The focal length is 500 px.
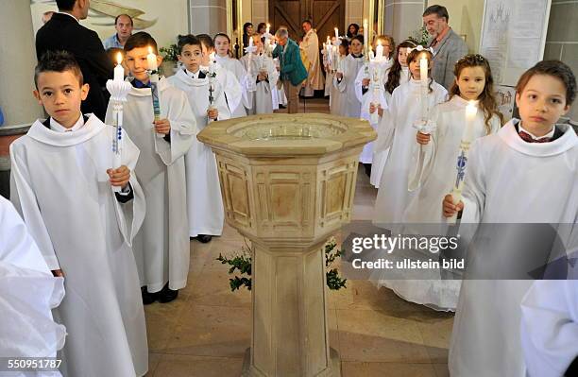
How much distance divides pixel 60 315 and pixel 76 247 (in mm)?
339

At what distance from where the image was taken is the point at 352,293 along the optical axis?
371 cm

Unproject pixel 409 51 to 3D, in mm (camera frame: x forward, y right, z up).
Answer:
(4688, 1127, 1282)

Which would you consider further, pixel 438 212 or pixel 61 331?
pixel 438 212

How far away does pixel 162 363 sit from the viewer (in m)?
2.91

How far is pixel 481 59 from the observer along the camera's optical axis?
3.09m

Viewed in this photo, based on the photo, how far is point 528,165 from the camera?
7.34 feet

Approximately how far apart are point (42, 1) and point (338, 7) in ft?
32.0

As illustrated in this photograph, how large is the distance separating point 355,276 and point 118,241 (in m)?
2.12

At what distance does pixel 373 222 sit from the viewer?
471 centimetres

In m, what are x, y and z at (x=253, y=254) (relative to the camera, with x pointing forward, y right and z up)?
(2.47, -0.17, -0.33)

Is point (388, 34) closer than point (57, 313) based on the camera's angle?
No

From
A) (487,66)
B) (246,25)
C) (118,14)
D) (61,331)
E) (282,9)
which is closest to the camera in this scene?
(61,331)

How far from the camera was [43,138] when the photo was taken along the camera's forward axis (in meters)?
2.20

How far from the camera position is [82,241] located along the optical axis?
2283 mm

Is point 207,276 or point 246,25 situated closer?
point 207,276

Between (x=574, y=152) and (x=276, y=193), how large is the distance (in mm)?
1321

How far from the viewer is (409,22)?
24.3 ft

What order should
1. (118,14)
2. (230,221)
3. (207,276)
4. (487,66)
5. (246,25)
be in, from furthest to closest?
1. (246,25)
2. (118,14)
3. (207,276)
4. (487,66)
5. (230,221)

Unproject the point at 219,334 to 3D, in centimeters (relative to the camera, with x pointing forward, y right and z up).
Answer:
(318, -44, -93)

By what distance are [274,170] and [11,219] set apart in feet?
3.03

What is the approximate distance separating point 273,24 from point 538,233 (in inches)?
585

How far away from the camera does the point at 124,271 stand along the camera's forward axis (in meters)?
2.51
